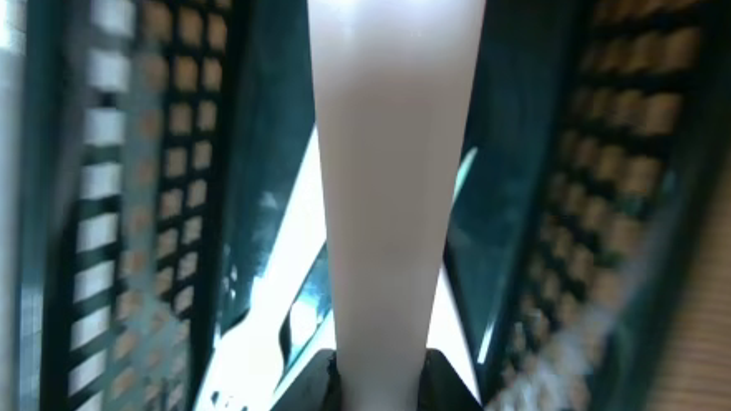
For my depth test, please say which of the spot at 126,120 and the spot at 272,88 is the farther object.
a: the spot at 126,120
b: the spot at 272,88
b
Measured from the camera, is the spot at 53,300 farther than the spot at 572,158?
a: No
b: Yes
a
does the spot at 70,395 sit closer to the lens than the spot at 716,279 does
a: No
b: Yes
b
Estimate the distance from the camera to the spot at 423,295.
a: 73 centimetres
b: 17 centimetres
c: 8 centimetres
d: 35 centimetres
c
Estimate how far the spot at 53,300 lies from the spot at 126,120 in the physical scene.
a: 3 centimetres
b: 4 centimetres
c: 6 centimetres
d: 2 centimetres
b
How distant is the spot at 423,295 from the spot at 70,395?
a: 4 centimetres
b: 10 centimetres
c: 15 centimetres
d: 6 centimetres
b
